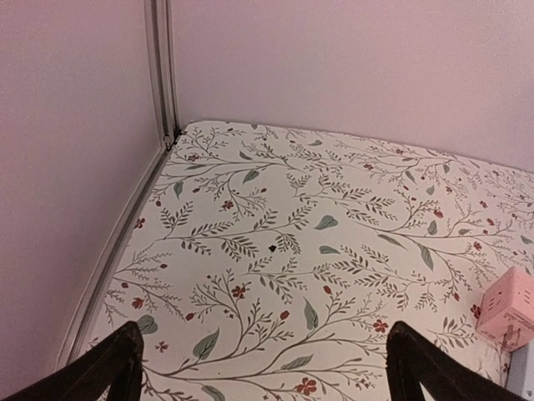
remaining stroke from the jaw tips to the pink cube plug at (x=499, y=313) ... 0.068 metres.
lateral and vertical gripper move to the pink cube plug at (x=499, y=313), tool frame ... Right: 0.228 metres / down: 0.098 metres.
